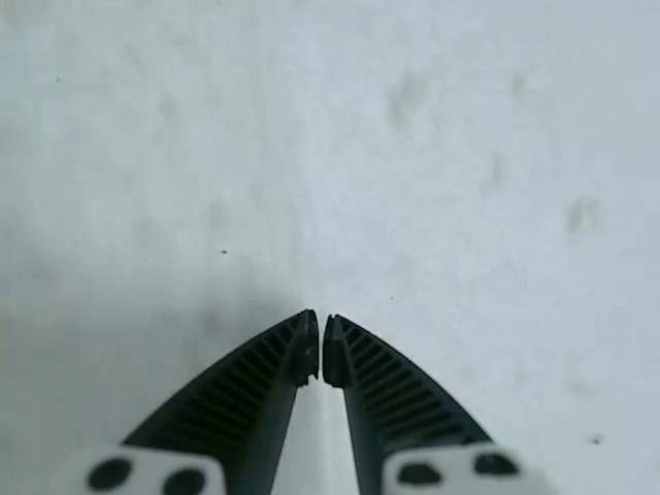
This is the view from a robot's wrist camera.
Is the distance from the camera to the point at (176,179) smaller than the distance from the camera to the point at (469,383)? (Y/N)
Y.
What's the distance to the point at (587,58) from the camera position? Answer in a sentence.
The depth is 6.9in.
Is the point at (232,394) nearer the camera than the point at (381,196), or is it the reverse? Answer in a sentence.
Pretty sure it's the point at (232,394).
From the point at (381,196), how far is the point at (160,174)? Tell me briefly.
About 2.6in, straight-line.
